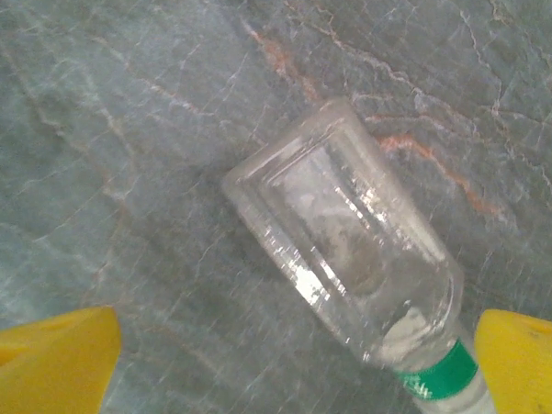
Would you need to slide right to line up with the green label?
yes
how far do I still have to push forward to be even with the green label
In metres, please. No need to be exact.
approximately 0.03 m
